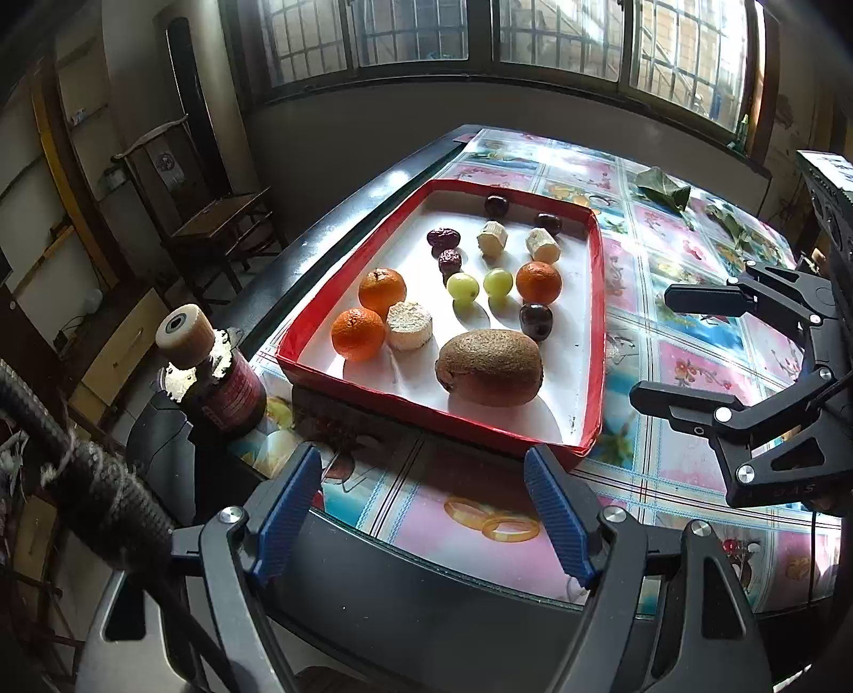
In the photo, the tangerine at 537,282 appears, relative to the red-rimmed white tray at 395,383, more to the right.
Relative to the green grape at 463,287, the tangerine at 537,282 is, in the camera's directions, 5.6 cm right, 0.4 cm up and 0.9 cm back.
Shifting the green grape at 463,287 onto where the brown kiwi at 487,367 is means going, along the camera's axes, 0.4 cm right, 5.9 cm down and 7.0 cm back.
